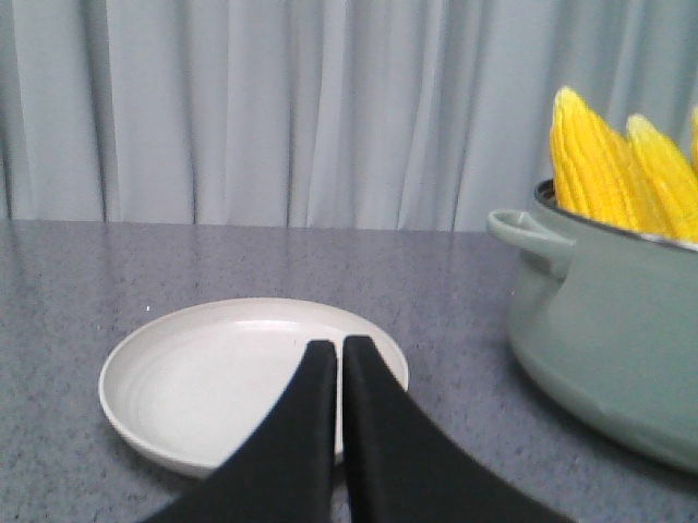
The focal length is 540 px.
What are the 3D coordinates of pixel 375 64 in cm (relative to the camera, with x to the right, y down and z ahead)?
(5.1, -22.9, 71.5)

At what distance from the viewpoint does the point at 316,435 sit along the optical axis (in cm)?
7.9

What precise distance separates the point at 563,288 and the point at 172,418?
249 mm

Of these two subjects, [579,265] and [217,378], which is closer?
[579,265]

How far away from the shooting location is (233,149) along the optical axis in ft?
2.36

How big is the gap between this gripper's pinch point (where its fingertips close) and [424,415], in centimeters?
3.8

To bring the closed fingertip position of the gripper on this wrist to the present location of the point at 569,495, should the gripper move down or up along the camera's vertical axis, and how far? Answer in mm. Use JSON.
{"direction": "down", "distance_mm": 108}

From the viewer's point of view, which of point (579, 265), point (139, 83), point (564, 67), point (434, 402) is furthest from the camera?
point (564, 67)

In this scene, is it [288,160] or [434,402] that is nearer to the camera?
[434,402]

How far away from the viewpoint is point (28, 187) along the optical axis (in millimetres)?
726

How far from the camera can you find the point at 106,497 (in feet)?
0.91

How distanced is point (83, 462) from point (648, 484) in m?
0.31

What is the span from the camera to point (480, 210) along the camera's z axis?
0.78 m

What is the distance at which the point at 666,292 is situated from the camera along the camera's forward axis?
0.28 m

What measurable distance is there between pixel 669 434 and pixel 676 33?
0.65m

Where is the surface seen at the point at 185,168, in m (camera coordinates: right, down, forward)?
(-0.202, -0.095, 0.731)

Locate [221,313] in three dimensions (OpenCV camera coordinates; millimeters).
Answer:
(-92, 59, 435)

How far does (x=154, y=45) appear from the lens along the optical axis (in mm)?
673

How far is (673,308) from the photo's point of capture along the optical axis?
0.28 meters

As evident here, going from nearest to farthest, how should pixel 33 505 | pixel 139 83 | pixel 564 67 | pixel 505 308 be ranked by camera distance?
pixel 33 505 < pixel 505 308 < pixel 139 83 < pixel 564 67

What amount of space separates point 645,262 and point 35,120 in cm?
69.1

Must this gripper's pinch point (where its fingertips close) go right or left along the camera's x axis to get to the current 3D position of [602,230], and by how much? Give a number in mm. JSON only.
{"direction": "right", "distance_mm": 150}

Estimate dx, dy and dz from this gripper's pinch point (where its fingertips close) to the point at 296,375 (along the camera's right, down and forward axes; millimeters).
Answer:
(-8, -6, -22)

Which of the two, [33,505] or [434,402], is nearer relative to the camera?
[33,505]

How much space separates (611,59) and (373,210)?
1.224 feet

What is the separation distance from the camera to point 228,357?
39.5 centimetres

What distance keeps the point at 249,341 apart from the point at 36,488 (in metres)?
0.17
